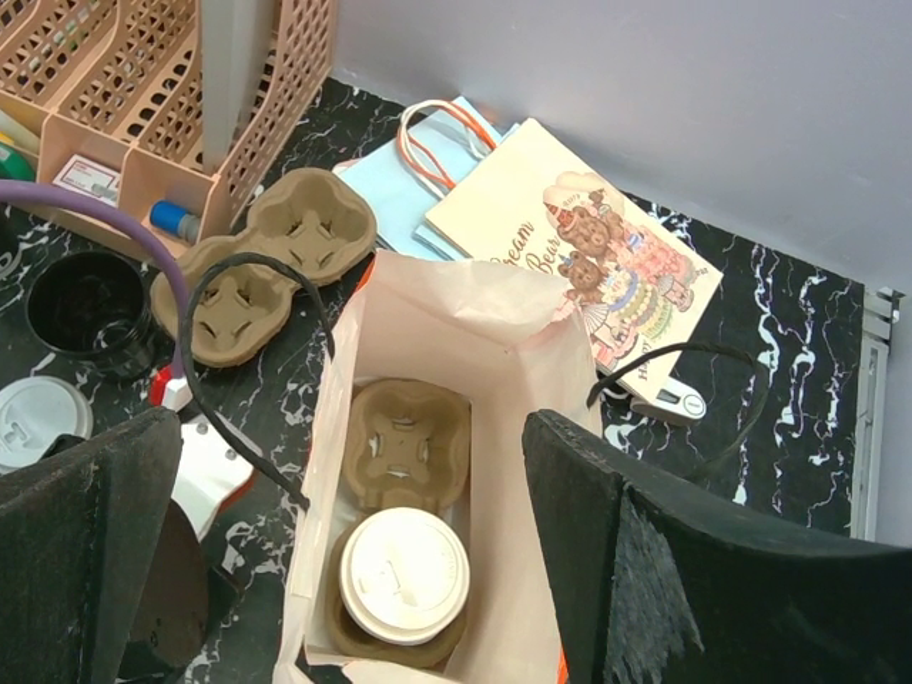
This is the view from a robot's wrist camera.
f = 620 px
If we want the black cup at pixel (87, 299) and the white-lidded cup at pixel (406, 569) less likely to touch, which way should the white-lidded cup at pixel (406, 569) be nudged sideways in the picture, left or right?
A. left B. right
B
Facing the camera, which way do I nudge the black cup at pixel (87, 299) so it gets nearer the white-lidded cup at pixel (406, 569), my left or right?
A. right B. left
B
